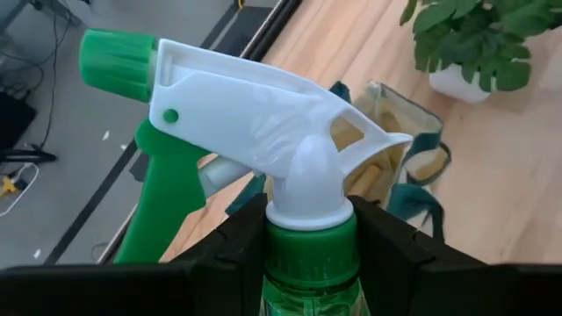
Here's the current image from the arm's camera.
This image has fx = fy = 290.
Of the white nozzle at x=262, y=114 and the point at x=39, y=84, the one in front from the camera's view is the white nozzle at x=262, y=114.
Of the point at x=335, y=228 and the point at x=19, y=214, the camera is closer to the point at x=335, y=228.
Of the point at x=68, y=250 and the point at x=400, y=257, the shallower in depth is the point at x=400, y=257.
